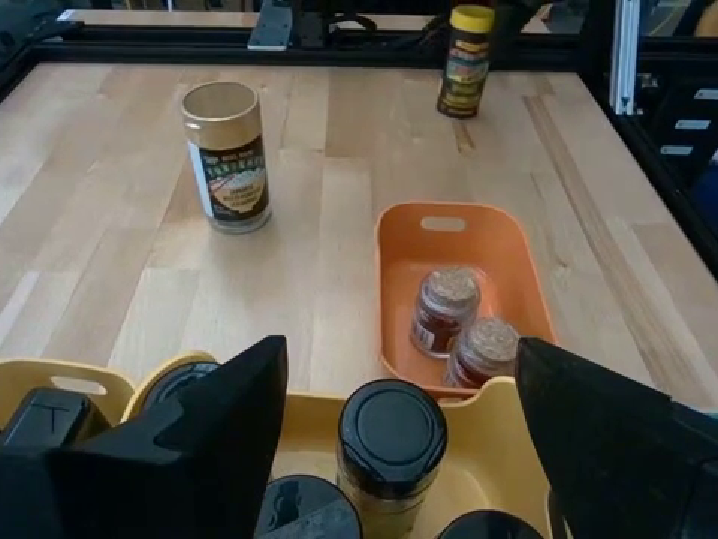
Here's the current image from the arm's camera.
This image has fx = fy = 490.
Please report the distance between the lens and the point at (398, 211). Roughly 36.2 centimeters.
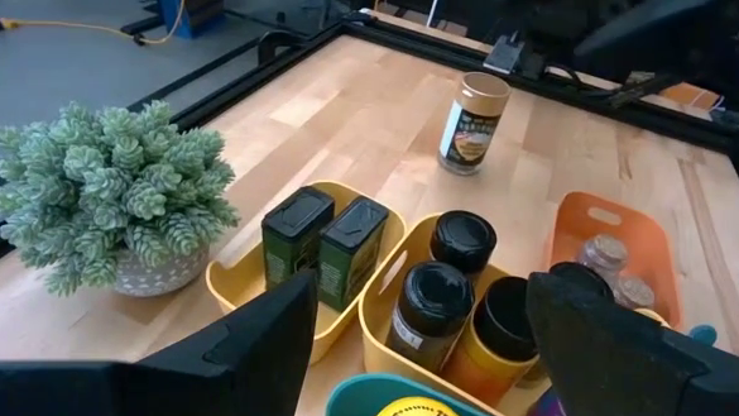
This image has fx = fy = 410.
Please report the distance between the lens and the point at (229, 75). Roughly 237.1 centimeters.
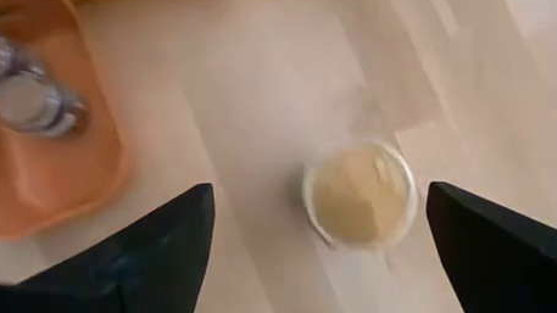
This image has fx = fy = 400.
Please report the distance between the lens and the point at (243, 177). Roughly 32.2 centimeters.
